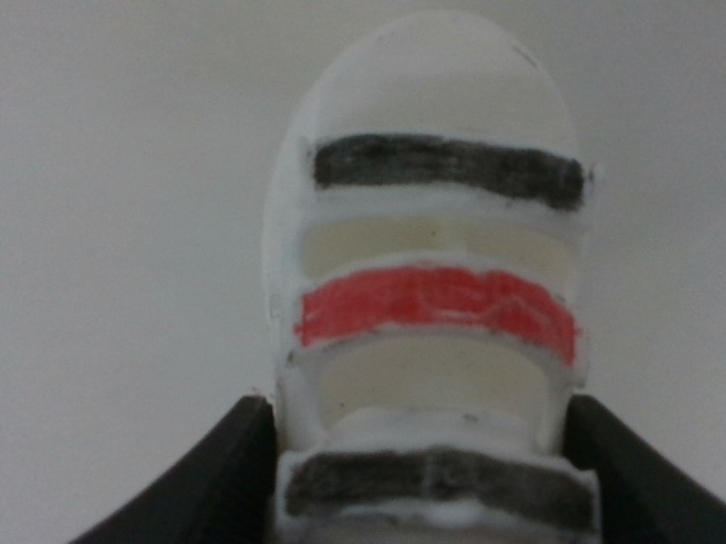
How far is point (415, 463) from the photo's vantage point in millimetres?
80

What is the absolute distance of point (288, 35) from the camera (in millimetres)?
147

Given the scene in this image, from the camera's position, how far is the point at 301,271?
0.10 meters

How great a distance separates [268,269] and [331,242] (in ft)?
0.15

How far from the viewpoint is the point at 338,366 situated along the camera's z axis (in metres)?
0.09

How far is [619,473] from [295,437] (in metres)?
0.04

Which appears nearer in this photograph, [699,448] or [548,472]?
[548,472]

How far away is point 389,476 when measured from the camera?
0.260 feet

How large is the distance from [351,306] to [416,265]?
10 millimetres

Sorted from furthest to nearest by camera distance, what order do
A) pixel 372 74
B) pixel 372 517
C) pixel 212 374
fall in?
pixel 212 374
pixel 372 74
pixel 372 517

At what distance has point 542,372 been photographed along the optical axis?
0.318 feet

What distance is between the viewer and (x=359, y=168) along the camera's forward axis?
95 mm

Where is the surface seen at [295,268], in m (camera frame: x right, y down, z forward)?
(-0.010, -0.001, 0.100)

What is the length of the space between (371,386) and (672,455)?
10.3 centimetres

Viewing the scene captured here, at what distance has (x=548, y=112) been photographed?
0.15 m

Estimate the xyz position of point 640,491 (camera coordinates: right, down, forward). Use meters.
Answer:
(0.035, 0.028, 0.086)

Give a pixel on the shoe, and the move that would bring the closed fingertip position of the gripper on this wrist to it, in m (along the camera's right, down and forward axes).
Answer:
(428, 302), offset (0.001, -0.029, -0.029)

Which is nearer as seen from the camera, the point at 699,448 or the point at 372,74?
the point at 372,74
